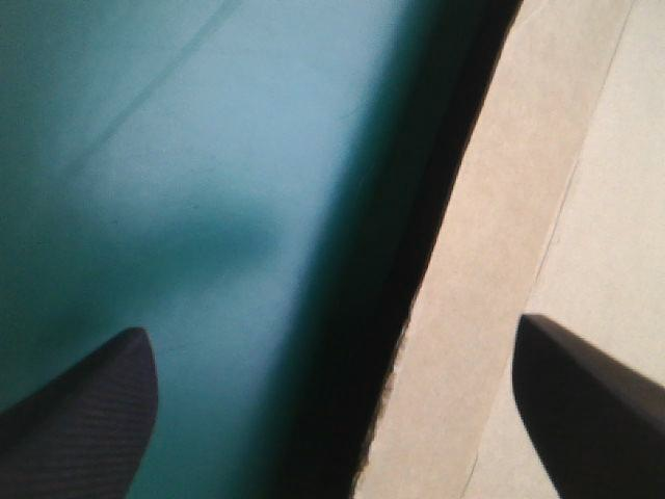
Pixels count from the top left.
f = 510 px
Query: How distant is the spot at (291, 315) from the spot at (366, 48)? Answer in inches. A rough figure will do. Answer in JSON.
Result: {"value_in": 4}
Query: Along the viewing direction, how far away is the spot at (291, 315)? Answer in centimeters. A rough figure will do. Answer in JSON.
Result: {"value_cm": 18}
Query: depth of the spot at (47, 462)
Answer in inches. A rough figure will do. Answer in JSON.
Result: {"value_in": 3}
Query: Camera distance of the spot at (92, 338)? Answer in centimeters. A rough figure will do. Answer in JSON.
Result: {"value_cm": 14}
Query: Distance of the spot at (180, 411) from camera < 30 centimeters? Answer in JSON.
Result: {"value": true}
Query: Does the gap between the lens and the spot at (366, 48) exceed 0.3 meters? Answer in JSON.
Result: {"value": false}
